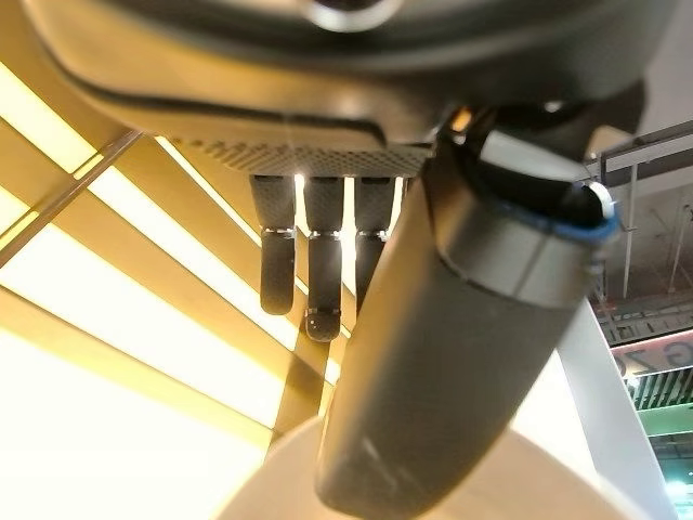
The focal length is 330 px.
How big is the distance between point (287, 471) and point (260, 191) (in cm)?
13.6

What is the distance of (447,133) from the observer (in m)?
0.055

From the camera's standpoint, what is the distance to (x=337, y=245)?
0.479 ft

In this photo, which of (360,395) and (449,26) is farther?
(360,395)

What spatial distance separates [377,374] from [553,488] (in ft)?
0.435

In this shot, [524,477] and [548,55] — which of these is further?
[524,477]

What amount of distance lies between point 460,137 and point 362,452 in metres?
0.072

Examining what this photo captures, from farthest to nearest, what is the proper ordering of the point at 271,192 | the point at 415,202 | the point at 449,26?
1. the point at 271,192
2. the point at 415,202
3. the point at 449,26

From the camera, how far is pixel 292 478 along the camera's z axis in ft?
0.537

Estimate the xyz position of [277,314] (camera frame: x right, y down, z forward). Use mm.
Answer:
(-40, 19, 156)

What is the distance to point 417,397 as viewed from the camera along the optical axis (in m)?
0.068

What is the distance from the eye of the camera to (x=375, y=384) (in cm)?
7.0

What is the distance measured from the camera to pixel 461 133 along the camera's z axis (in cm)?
5.3

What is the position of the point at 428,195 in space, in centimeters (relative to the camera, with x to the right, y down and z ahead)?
(1.2, -1.4, 5.7)

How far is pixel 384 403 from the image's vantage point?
7.1cm

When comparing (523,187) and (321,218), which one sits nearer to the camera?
(523,187)

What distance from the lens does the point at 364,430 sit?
0.251 ft

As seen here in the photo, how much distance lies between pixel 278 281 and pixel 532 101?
0.118 metres

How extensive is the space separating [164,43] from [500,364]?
73 millimetres

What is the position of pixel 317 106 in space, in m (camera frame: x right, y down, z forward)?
(-0.007, -0.027, 0.052)

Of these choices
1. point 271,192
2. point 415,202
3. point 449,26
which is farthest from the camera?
point 271,192

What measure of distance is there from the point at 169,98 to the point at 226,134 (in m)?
0.011

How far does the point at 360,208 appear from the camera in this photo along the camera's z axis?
0.131 m
